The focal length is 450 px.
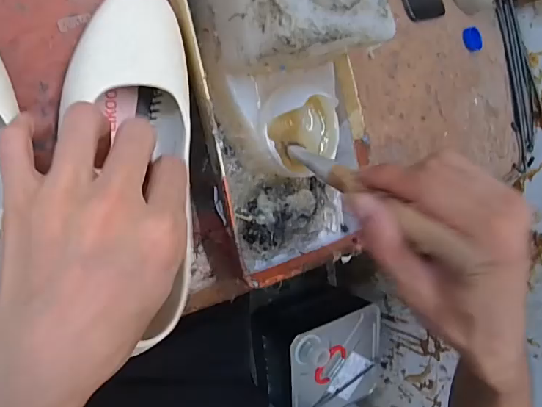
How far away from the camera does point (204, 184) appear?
33.7 cm

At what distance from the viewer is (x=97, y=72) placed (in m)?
0.264

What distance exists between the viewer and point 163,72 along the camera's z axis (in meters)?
0.282

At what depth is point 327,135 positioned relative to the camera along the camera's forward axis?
0.352 metres

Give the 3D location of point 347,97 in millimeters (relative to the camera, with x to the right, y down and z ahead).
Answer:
(69, -89, 380)

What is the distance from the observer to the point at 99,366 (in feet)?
0.580

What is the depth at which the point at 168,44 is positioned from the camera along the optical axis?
0.947 ft

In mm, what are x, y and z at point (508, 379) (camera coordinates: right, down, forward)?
(172, 114, 264)

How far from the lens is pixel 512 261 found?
0.210 meters

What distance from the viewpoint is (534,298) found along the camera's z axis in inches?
26.20

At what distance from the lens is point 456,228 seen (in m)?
0.209

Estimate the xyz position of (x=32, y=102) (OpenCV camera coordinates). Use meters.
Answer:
(-0.162, -0.072, 0.275)
